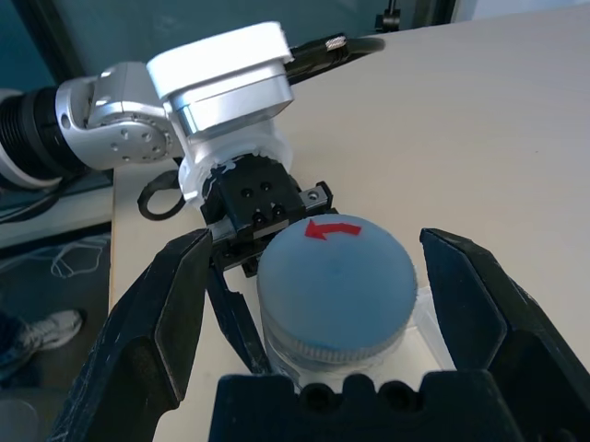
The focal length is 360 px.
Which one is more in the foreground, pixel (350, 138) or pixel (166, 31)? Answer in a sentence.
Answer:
Comparing pixel (350, 138) with pixel (166, 31), the nearer to the camera is pixel (350, 138).
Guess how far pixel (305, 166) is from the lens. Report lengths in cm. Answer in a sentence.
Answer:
From the lens, pixel (305, 166) is about 44.0 centimetres away.
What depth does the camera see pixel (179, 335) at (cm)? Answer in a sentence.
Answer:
The picture puts pixel (179, 335) at a depth of 9.1 centimetres.
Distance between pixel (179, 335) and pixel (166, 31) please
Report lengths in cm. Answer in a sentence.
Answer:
The real-world distance between pixel (179, 335) and pixel (166, 31) is approximately 124.0 centimetres.
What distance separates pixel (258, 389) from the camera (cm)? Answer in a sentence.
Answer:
The z-distance from the camera to pixel (258, 389) is 6.2 centimetres.
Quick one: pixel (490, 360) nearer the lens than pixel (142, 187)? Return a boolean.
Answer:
True
